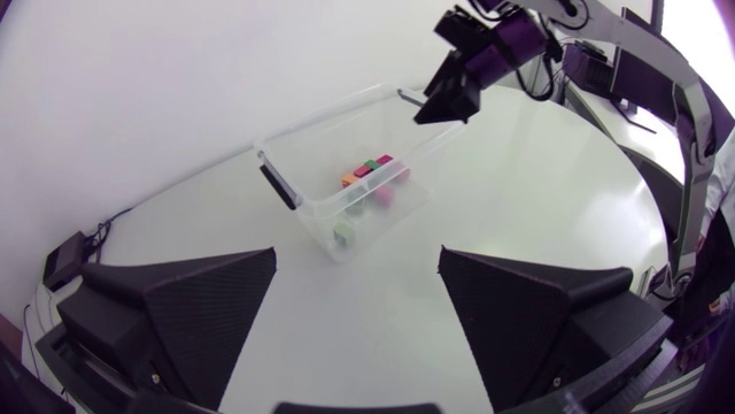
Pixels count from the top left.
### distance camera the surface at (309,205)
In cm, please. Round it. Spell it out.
twenty-seven centimetres

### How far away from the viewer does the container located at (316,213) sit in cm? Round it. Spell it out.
twenty-seven centimetres

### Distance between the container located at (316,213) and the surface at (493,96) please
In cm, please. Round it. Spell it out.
eighty-three centimetres

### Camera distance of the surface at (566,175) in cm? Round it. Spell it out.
fifty-one centimetres

